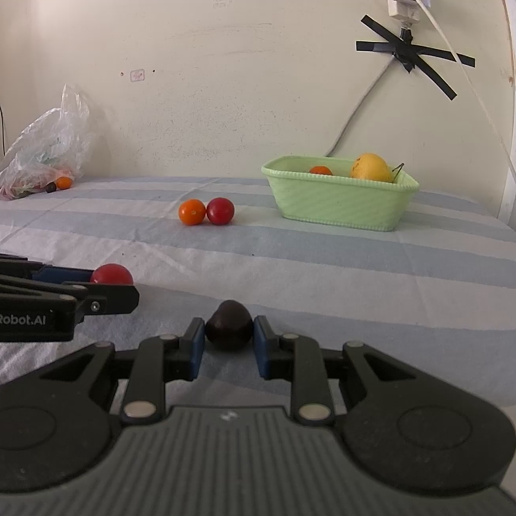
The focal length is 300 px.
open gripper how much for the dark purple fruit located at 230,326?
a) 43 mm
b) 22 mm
b
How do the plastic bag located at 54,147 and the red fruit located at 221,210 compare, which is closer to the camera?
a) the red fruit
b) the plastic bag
a
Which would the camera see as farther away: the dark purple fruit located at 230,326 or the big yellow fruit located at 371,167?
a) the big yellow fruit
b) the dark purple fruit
a
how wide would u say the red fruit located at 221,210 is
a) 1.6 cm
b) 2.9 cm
b
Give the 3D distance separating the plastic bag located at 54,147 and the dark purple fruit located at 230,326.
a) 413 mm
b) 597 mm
b
